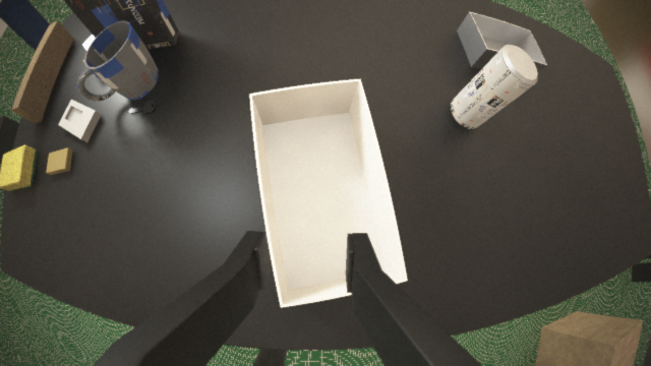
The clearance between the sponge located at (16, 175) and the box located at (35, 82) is 2.4 in.
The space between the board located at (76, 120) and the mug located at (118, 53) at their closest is 0.8 in.
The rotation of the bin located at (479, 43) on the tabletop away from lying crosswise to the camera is 4 degrees.
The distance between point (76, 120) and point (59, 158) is 2.6 in.
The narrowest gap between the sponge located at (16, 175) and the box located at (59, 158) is 2.5 in.
